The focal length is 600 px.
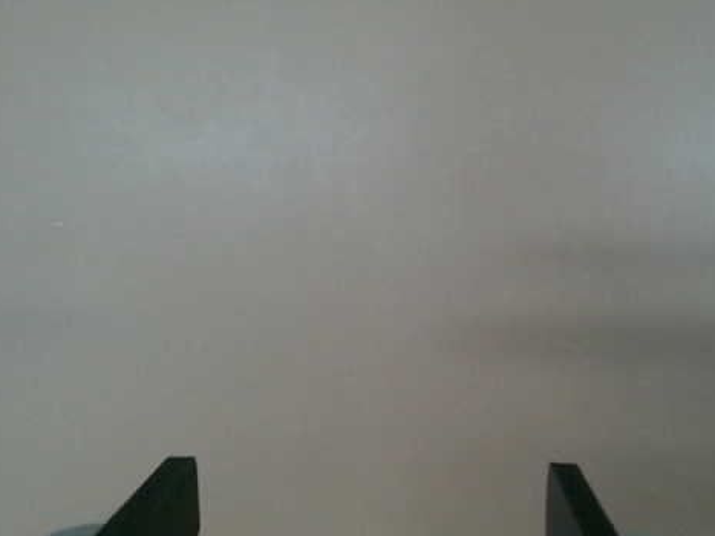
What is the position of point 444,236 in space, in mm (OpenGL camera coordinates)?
(92, 33, -615)

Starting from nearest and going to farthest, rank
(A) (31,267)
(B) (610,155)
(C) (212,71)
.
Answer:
1. (B) (610,155)
2. (C) (212,71)
3. (A) (31,267)

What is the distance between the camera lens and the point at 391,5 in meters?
0.594

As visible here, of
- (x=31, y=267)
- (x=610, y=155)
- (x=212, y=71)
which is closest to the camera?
(x=610, y=155)

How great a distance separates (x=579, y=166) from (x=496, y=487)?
1.174 feet

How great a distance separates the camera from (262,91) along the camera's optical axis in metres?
0.622

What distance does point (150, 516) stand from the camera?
127 millimetres

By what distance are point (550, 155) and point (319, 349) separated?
0.318 metres

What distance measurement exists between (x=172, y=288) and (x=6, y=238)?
190 millimetres

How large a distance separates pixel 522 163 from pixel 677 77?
0.572 ft

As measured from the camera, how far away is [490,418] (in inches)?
24.87

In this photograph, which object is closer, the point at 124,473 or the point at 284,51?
the point at 284,51

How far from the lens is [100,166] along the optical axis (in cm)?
65.4

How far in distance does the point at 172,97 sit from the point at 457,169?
1.000 ft

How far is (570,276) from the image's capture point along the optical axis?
0.602 metres

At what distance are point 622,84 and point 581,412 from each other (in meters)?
0.344

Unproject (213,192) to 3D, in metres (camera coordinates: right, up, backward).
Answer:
(-0.150, 0.080, -0.642)

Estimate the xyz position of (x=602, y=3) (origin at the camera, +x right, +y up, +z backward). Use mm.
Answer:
(242, 262, -566)

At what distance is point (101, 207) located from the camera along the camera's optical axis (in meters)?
0.660

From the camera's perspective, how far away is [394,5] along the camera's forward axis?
59.4 centimetres

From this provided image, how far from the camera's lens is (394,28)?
597mm

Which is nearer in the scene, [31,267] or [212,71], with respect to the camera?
[212,71]

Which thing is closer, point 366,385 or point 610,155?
point 610,155
